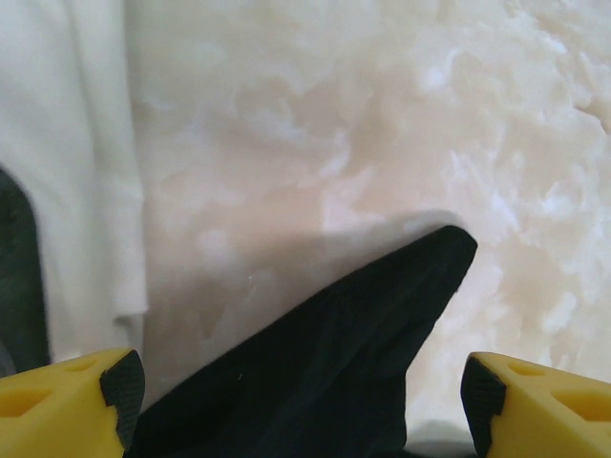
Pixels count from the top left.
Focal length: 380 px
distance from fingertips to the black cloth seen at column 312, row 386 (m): 0.05
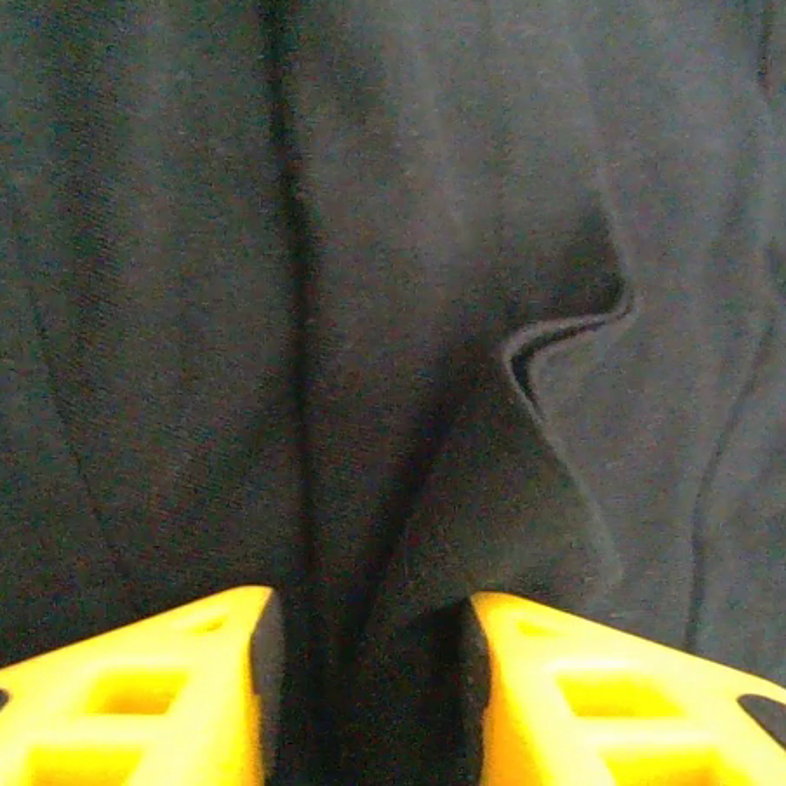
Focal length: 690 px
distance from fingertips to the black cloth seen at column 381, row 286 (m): 0.05
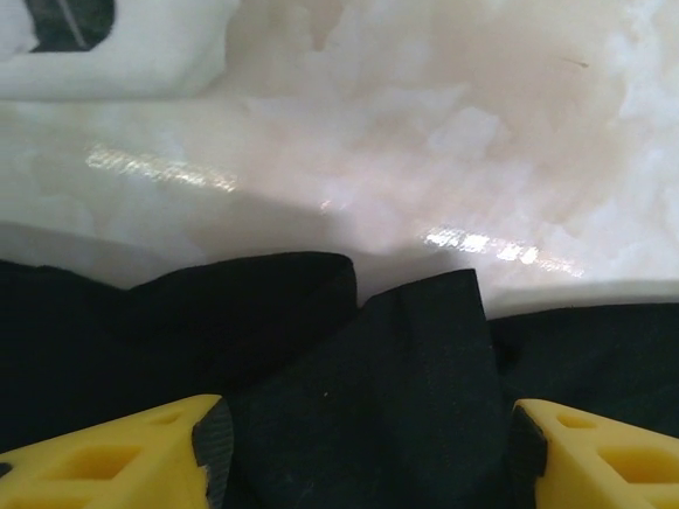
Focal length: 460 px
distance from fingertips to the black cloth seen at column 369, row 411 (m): 0.03
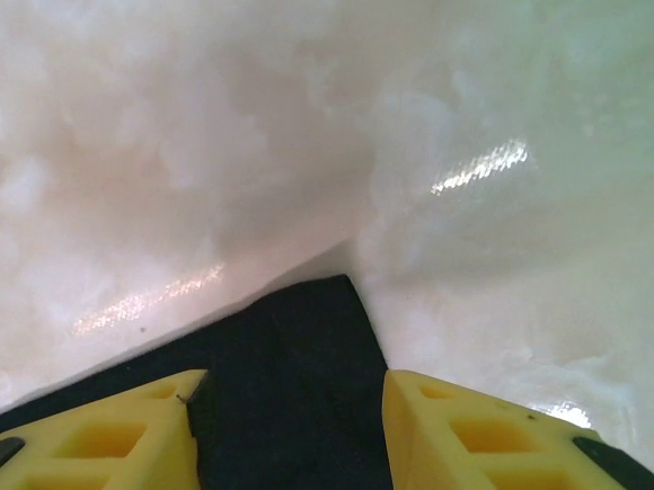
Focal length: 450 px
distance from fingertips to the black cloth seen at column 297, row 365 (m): 0.03
